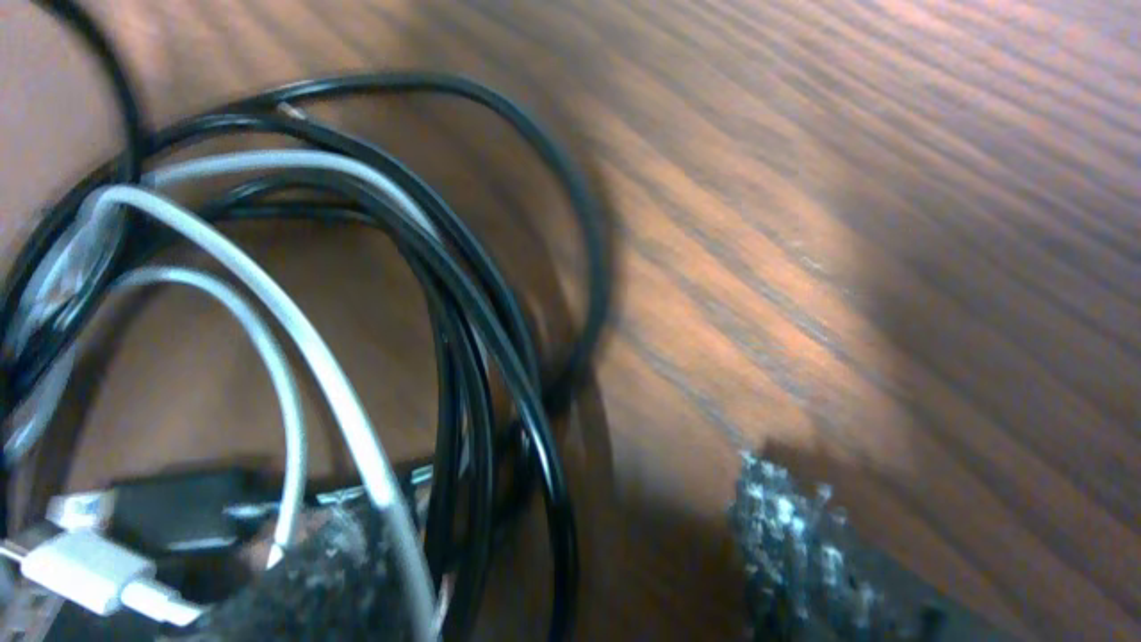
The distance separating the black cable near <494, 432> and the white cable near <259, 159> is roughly 0.085 m.
